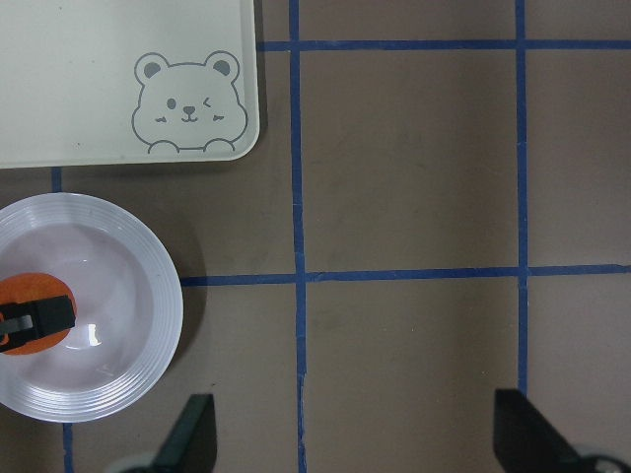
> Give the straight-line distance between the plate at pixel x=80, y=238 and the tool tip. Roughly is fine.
38 centimeters
